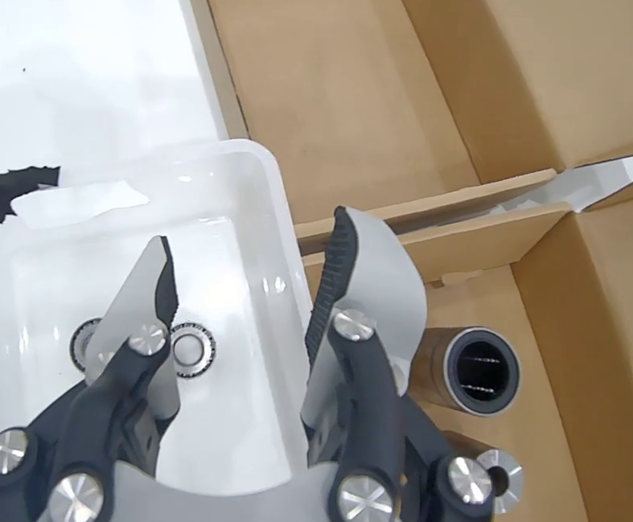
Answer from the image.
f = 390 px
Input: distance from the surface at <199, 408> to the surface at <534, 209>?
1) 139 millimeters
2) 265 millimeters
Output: 2
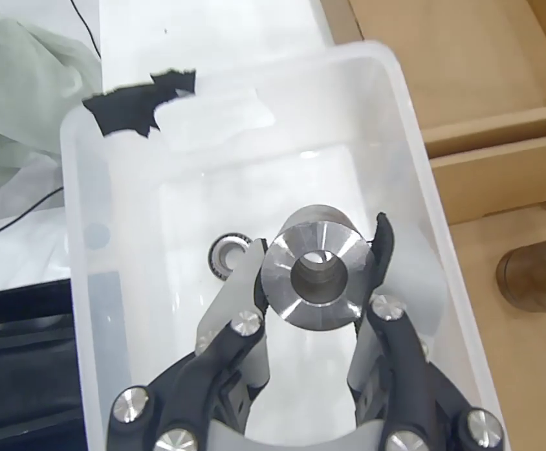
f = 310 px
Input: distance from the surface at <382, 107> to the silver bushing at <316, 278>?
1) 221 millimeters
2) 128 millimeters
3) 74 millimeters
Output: 2
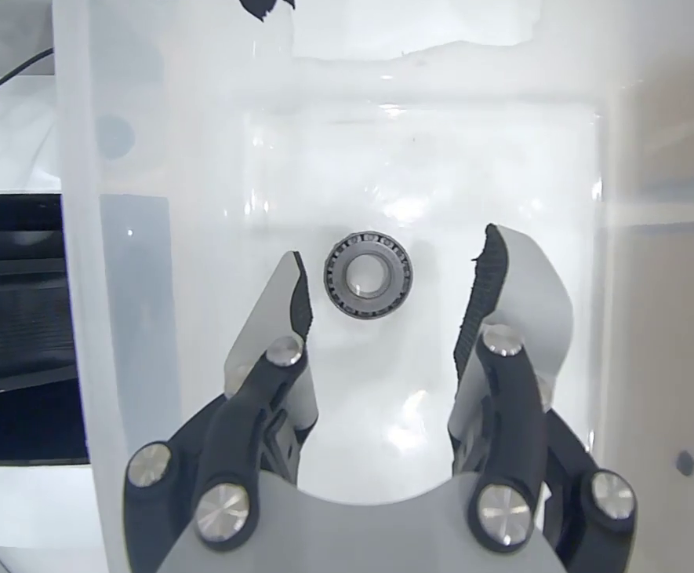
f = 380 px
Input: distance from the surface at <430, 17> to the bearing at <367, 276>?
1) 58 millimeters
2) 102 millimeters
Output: 2
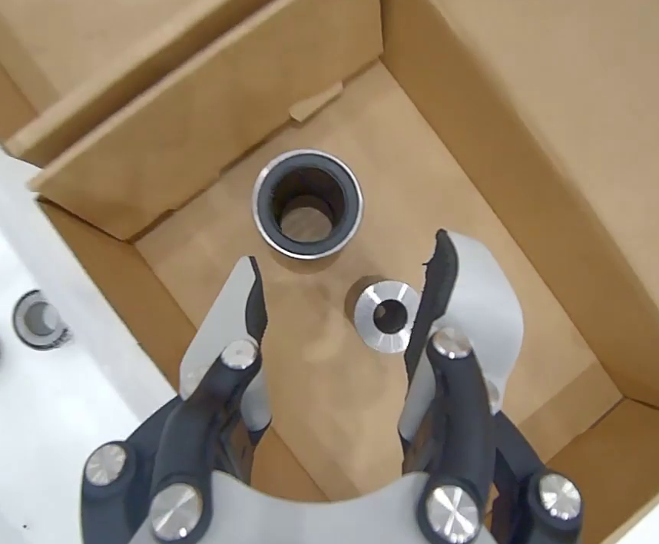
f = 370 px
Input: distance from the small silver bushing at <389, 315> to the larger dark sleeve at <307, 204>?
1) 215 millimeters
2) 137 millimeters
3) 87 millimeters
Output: 3
